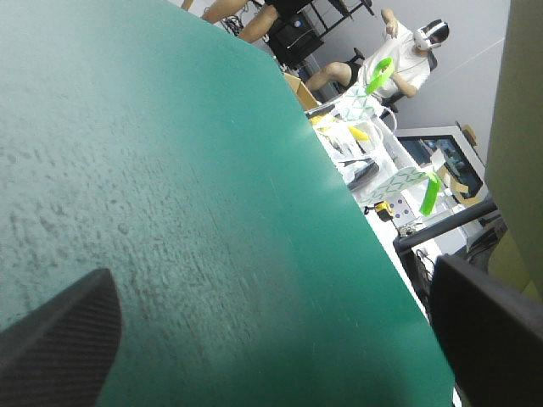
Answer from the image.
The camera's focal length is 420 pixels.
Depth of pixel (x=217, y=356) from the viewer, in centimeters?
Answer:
Close to 33.6 cm.
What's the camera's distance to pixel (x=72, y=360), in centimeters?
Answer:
The depth is 9.5 cm.
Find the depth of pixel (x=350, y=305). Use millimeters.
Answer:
Close to 582 mm.
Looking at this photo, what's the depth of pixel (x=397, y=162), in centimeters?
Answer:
123.3 cm or so.
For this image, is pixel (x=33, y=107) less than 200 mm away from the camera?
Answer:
no
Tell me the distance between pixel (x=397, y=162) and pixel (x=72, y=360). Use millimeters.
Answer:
Somewhere around 1218 mm.
